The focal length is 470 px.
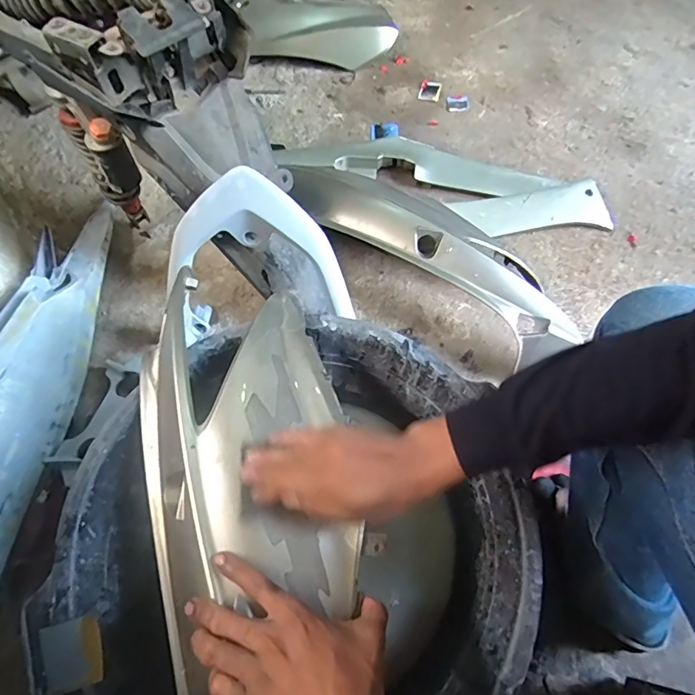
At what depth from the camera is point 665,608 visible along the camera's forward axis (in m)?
0.525

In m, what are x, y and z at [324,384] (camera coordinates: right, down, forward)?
(-0.023, 0.038, 0.493)

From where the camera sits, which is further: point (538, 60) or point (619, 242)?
point (538, 60)

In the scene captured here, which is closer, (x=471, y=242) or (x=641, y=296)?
(x=641, y=296)

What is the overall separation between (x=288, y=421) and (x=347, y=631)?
18.4 centimetres

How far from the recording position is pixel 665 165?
3.217 ft

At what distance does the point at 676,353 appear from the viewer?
313 mm

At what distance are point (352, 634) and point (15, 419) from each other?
1.875 ft

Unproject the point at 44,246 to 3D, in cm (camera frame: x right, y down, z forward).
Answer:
(-53.2, -17.8, 83.1)

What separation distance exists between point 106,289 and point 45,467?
1.108 feet

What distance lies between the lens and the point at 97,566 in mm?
474

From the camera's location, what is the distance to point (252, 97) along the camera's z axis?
3.543 ft

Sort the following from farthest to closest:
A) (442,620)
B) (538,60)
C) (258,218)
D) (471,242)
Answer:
(538,60) > (471,242) > (258,218) > (442,620)

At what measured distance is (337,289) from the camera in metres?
0.696

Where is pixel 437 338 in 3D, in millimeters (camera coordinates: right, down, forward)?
(159, -16, 834)

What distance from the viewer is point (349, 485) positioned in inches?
14.40

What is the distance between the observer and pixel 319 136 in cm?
103.6

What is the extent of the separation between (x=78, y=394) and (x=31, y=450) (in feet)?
0.363

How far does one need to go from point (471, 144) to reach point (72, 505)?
3.164 feet

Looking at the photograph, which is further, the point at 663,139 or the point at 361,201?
the point at 663,139

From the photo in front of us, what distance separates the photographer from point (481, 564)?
1.695 ft

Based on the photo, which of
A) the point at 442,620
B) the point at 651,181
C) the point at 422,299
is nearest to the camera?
the point at 442,620

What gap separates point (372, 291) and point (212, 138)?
379 millimetres
